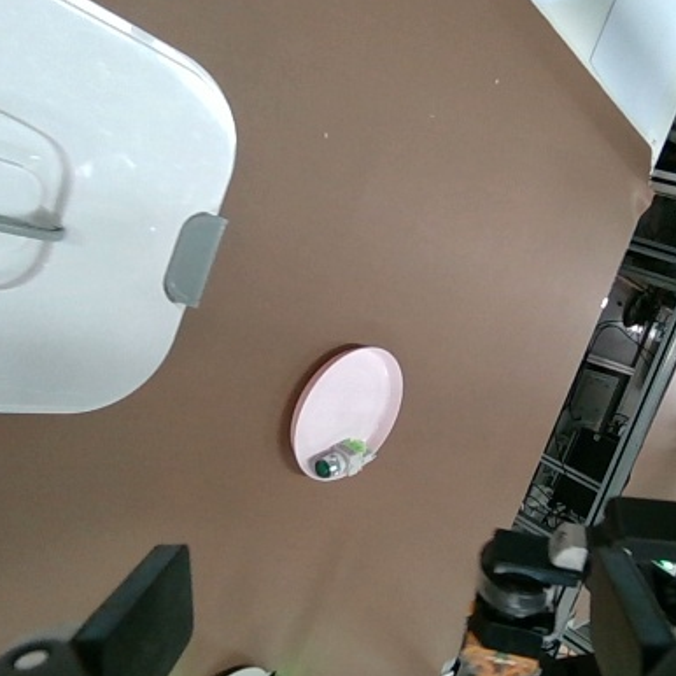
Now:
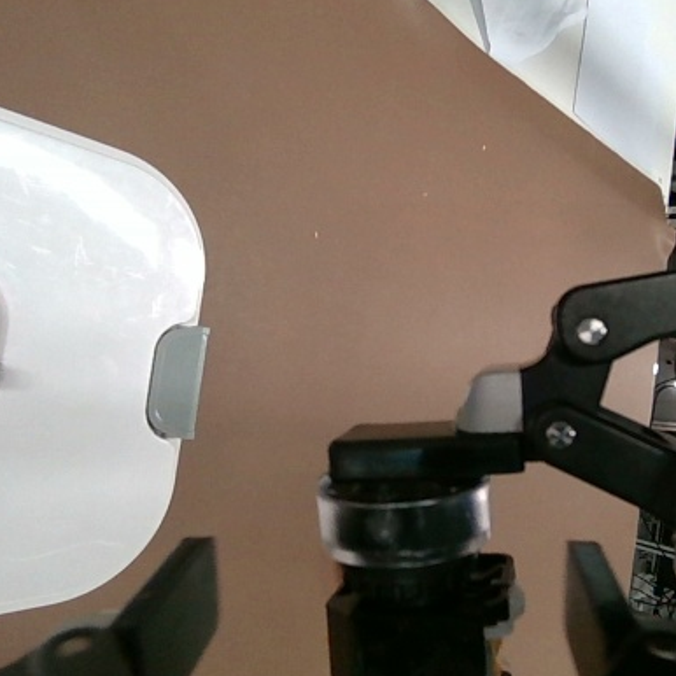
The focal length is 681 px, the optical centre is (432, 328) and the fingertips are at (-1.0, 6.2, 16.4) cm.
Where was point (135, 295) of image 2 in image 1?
[174, 182]
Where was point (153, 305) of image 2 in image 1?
[186, 193]
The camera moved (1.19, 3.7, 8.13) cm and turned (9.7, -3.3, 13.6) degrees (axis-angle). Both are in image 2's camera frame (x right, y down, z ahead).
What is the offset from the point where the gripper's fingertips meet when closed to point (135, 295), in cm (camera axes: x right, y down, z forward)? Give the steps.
Same point in image 1: (174, 182)
Lens distortion: small
Without the rotation = (174, 182) rotated by (-9.7, 3.3, -13.6) degrees = (208, 358)
Disparity in x = 208 - 135 = 73 px
Pixels from centre = 208 - 432 = -224 px
Depth = (focal length * move right - pixels from centre * move ahead) / disparity = (681 * 1.19 - (-224) * 8.13) / 73 = (810.39 - (-1821.12)) / 73 = 2631.51 / 73 = 36.0 cm
Right of the camera = (x - centre x) * depth / focal length = (135 - 432) * 36.0 / 681 = -15.7 cm
Down from the camera = (y - centre y) * depth / focal length = (295 - 328) * 36.0 / 681 = -1.7 cm
From the fingertips = (right, down, depth) - fingertips = (-15.7, -1.7, 36.0) - (-1.0, 6.2, 16.4) = (-14.7, -7.9, 19.6) cm
Between the fingers? no
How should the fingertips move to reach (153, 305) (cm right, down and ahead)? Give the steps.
Same point in image 1: (186, 193)
Lens distortion: small
Without the rotation = (186, 193) rotated by (-9.7, 3.3, -13.6) degrees = (221, 365)
Disparity in x = 221 - 153 = 68 px
Pixels from centre = 221 - 432 = -211 px
Depth = (focal length * move right - pixels from centre * move ahead) / disparity = (681 * 1.19 - (-211) * 8.13) / 68 = (810.39 - (-1715.43)) / 68 = 2525.82 / 68 = 37.1 cm
Right of the camera ~ -15.4 cm
Down from the camera ~ -1.2 cm
From the fingertips = (right, down, depth) - fingertips = (-15.4, -1.2, 37.1) - (-1.0, 6.2, 16.4) = (-14.4, -7.4, 20.7) cm
Between the fingers? no
